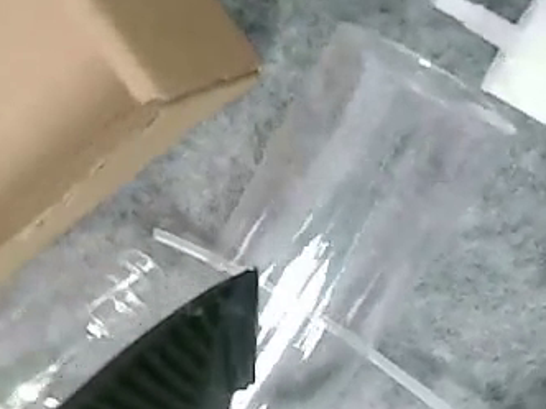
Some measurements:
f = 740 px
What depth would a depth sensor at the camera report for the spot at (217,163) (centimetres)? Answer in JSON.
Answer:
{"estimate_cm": 19.0}
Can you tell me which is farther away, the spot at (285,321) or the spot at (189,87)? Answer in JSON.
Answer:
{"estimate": "spot at (285,321)"}
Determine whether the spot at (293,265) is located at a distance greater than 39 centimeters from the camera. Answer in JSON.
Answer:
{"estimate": false}
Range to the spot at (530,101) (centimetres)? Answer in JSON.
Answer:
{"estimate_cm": 13.8}
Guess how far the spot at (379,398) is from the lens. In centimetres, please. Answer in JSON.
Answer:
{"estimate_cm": 20.1}
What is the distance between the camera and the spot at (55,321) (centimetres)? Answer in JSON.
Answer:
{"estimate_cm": 22.5}
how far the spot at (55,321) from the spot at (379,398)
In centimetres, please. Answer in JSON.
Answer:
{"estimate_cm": 9.7}
